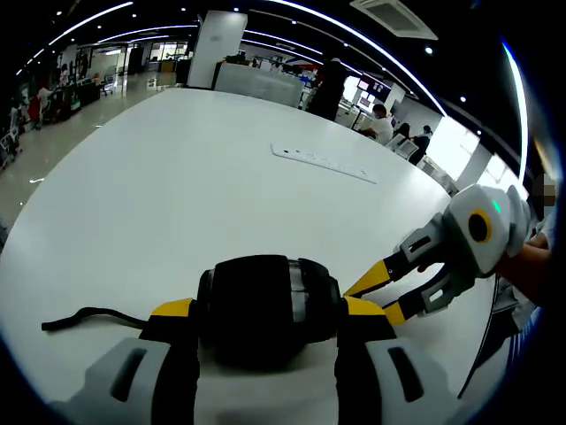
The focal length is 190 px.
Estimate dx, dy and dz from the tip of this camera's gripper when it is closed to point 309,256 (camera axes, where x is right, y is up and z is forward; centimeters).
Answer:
(3.5, 1.5, 9.3)

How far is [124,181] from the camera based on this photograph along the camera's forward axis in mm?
192

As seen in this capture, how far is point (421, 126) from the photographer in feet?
12.791

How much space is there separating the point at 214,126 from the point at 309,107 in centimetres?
270.5

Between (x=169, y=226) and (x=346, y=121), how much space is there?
3.750 m

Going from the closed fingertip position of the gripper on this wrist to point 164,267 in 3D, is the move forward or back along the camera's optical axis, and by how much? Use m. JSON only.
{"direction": "forward", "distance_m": 0.029}

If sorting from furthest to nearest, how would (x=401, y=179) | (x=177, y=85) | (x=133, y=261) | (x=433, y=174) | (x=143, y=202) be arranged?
(x=433, y=174) → (x=177, y=85) → (x=401, y=179) → (x=143, y=202) → (x=133, y=261)

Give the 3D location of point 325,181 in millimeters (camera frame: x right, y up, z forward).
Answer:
(96, 69, 349)

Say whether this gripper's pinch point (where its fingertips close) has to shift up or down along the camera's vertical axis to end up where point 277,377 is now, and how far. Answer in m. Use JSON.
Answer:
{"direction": "down", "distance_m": 0.068}

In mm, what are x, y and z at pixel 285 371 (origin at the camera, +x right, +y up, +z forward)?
(8, -124, 114)

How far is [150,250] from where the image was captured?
150 mm

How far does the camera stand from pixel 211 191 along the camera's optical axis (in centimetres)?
23.2

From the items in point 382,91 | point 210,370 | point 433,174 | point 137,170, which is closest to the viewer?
point 210,370

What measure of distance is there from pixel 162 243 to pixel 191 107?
0.489m

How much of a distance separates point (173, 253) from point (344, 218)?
24.4cm

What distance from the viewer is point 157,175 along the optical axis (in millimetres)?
220

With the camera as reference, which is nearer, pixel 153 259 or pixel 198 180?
pixel 153 259

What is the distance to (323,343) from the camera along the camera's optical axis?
0.139 metres

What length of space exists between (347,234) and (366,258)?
0.046 metres

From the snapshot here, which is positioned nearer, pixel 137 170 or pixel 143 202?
pixel 143 202

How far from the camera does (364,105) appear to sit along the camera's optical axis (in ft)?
9.010

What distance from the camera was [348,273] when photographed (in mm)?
208

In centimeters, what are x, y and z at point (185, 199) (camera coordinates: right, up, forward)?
(-10.8, 2.2, 20.8)

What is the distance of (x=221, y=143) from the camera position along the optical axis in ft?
1.085

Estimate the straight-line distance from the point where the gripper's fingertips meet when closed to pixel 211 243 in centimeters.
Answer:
9.8

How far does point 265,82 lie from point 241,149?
0.693 m

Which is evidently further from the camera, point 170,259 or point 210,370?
point 170,259
